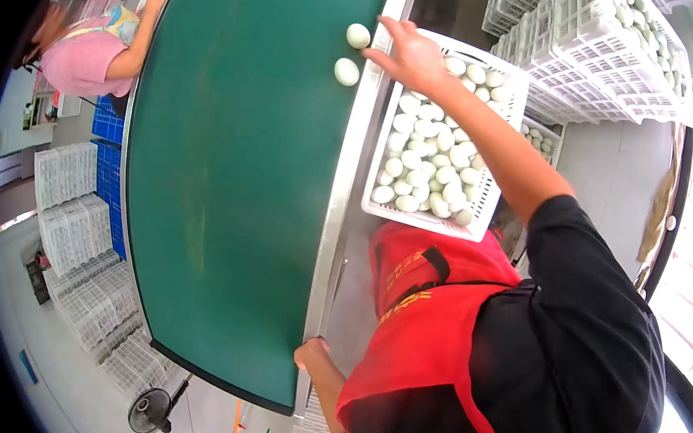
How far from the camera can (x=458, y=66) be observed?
1.760 ft

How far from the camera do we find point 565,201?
23.6cm

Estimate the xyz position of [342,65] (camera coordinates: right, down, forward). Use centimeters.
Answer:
(-1.3, -27.9, 41.6)

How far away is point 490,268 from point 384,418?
34.0 centimetres

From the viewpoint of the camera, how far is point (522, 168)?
291mm

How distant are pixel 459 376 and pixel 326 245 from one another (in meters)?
0.392

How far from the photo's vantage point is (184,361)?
29.57 inches

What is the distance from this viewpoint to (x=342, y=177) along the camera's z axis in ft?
1.624

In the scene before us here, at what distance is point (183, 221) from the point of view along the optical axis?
0.595 m

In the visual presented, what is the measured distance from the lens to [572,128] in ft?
2.662

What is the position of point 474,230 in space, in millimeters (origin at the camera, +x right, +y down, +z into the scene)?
(324, 37, 595)

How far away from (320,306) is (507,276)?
0.418 meters

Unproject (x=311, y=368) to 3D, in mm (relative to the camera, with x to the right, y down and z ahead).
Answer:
(-88, 348, 514)

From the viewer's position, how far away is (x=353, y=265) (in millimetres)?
1544

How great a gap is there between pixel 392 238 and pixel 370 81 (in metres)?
0.400

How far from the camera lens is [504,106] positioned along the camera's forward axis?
56.8 centimetres
